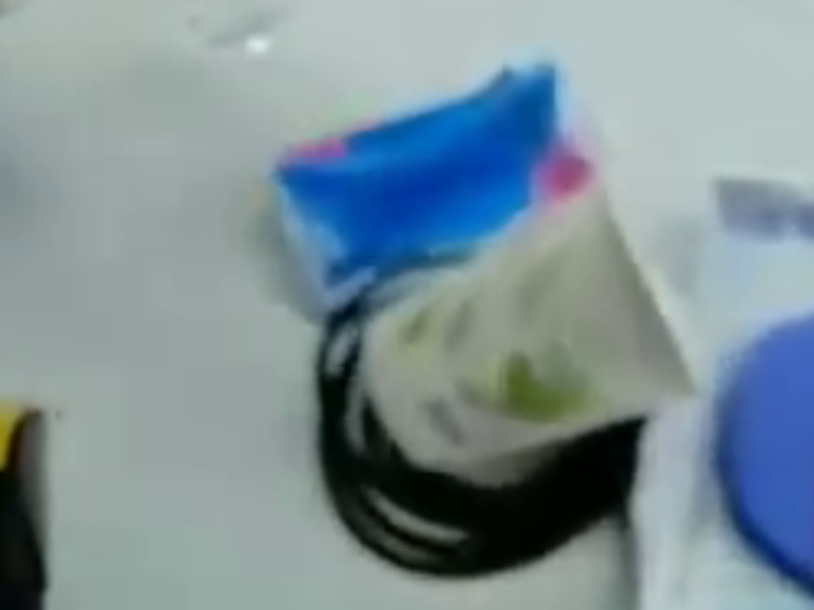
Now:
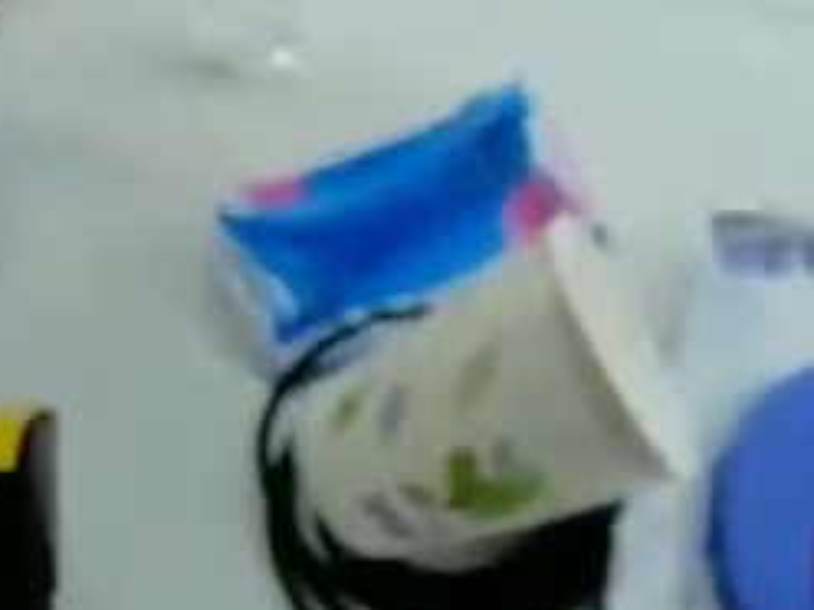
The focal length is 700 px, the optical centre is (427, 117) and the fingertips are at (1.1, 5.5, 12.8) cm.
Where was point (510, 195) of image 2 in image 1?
[540, 158]
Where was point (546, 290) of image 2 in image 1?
[599, 223]
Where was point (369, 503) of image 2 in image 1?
[431, 408]
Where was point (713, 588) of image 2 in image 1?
[725, 502]
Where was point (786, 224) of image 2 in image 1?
[782, 195]
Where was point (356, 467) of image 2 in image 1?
[421, 375]
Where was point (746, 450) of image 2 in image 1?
[751, 386]
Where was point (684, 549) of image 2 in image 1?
[699, 467]
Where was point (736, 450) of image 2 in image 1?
[743, 385]
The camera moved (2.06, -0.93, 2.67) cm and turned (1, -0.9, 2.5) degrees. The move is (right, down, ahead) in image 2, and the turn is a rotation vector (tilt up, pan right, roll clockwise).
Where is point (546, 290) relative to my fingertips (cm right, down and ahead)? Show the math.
In image 1: (599, 223)
Lens distortion: small
Without the rotation = (599, 223) rotated by (-1, 0.9, -2.5) degrees = (616, 228)
Shift in x = 616 - 546 = 70 px
Pixels from centre = 616 - 427 = 189 px
Depth = (focal length * move right - pixels from centre * move ahead) / shift = (700 * 2.06 - 189 * 2.67) / 70 = (1442 - 504.63) / 70 = 937.37 / 70 = 13.4 cm
Right of the camera: about 2.4 cm
Down from the camera: about 3.4 cm
From the fingertips = (right, down, depth) - fingertips = (2.4, 3.4, 13.4) - (1.1, 5.5, 12.8) = (1.3, -2.1, 0.6) cm
Between the fingers? no
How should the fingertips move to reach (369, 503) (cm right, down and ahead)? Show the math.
In image 1: (431, 408)
Lens distortion: too large to triangulate
Depth: about 14.2 cm
Right of the camera: about -1.3 cm
Down from the camera: about 8.8 cm
From the fingertips = (right, down, depth) - fingertips = (-1.3, 8.8, 14.2) - (1.1, 5.5, 12.8) = (-2.4, 3.3, 1.4) cm
Between the fingers? no
